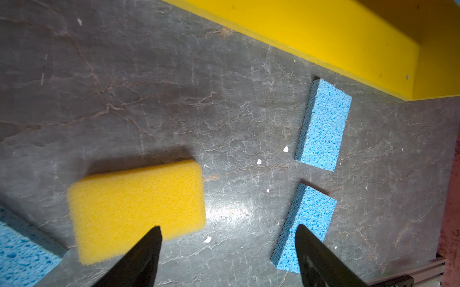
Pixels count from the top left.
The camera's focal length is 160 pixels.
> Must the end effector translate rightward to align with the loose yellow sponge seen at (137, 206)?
No
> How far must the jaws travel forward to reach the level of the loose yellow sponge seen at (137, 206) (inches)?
1.9in
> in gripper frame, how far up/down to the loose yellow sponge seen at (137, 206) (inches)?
1.2in down
